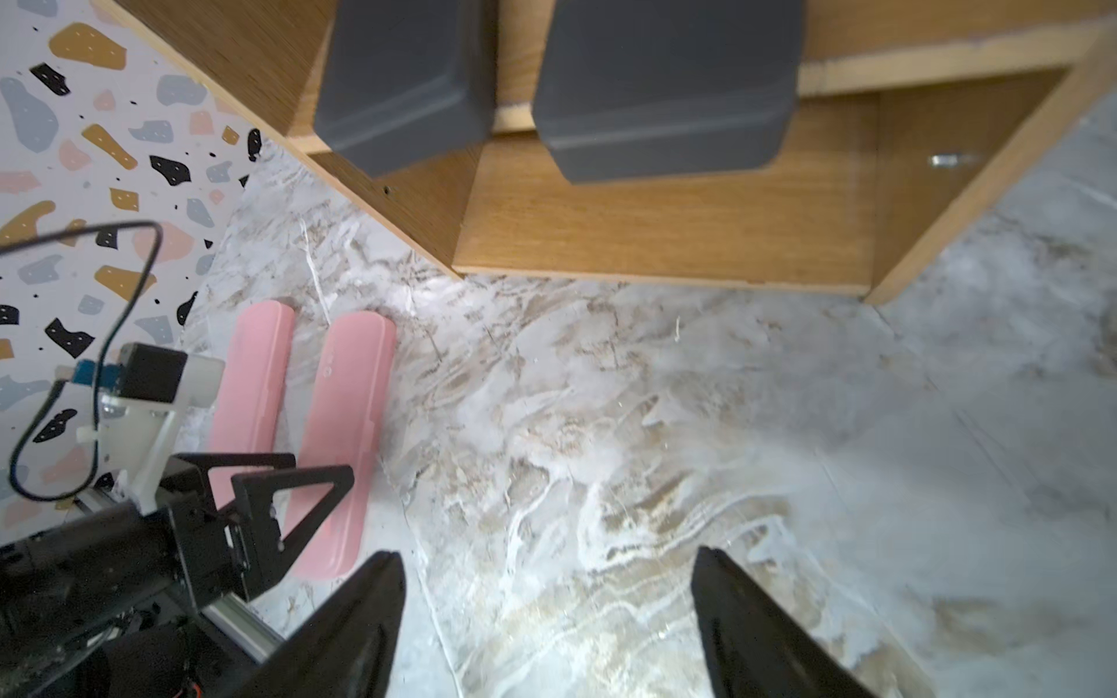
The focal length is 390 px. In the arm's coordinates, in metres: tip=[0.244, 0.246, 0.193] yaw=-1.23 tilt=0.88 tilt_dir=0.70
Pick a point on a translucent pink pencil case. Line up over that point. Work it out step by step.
Translucent pink pencil case: pixel (355, 364)
Where the gripper would land: (661, 525)
Gap right in the picture ≈ -0.260 m
Gap up in the picture ≈ 0.120 m
Picture right, in the arm's axes = (cos(yaw), sin(yaw)) = (cos(-1.23), sin(-1.23)) = (0.334, -0.942)
Picture up, in the arm's axes = (-sin(yaw), cos(yaw)) = (0.942, 0.334)
Move = gap right · picture right + gap up · picture up = -0.260 · (0.334, -0.942) + 0.120 · (0.942, 0.334) = (0.026, 0.285) m
Target = tip + move = (0.244, 0.246) + (0.026, 0.285) = (0.270, 0.531) m
Length of the move = √(0.026² + 0.285²) = 0.286 m
Lined up to begin with (within 0.02 m)? 0.286 ≥ 0.02, so no
